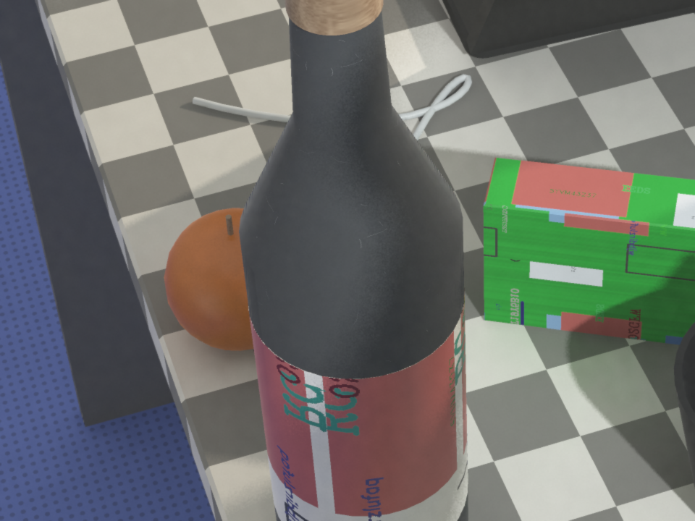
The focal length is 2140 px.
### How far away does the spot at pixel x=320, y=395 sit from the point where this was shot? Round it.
0.74 m

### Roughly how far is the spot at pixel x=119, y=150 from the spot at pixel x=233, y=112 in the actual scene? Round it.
0.06 m

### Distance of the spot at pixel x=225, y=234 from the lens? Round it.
0.90 m

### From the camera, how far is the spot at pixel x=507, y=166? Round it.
0.90 m

